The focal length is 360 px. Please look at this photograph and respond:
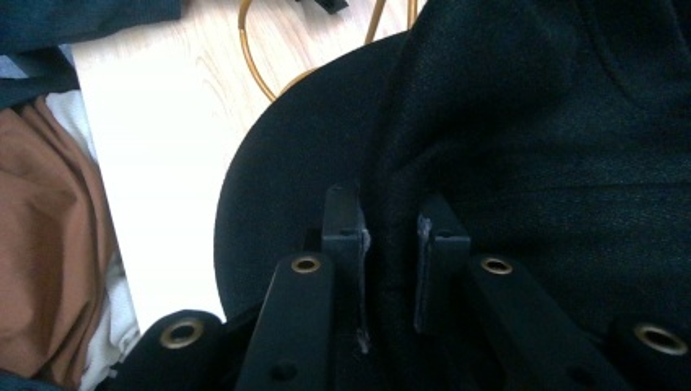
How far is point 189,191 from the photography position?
0.376 m

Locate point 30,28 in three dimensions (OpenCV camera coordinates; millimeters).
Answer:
(-299, -158, 335)

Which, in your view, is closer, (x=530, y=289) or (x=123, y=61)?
(x=530, y=289)

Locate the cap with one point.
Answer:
[528,123]

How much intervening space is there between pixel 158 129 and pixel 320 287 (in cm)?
38.2

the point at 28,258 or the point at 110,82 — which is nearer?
the point at 28,258

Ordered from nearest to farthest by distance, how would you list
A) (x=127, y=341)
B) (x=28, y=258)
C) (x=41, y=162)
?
(x=28, y=258)
(x=41, y=162)
(x=127, y=341)

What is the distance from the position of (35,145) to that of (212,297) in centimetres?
24.6

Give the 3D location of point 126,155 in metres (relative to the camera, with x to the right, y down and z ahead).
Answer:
(-0.233, -0.042, 0.375)

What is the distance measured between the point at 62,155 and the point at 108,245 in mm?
110

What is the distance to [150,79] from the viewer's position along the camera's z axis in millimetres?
391

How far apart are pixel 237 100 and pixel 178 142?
0.079m

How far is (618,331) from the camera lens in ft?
0.191

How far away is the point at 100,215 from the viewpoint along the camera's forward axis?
0.378m

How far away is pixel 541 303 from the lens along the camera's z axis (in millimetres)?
62

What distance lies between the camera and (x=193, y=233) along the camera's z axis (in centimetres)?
36.9

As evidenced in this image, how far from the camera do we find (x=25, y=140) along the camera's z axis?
366 millimetres

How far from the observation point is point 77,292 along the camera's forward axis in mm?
351
